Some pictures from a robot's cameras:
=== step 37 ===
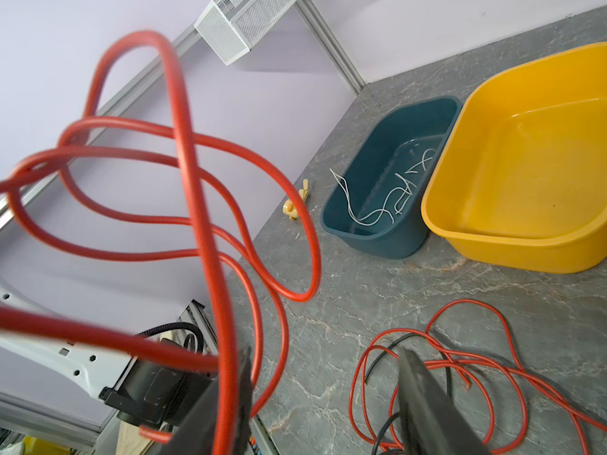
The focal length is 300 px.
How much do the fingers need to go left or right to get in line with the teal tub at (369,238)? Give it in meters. 0.058 meters right, approximately.
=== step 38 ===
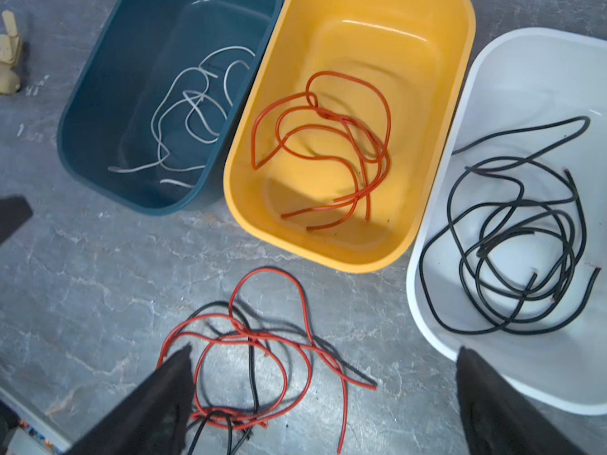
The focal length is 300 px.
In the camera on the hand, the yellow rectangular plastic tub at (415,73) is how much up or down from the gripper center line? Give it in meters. Jog 0.050 meters up.
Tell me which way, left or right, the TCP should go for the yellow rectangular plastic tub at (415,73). Going by the photo, right.
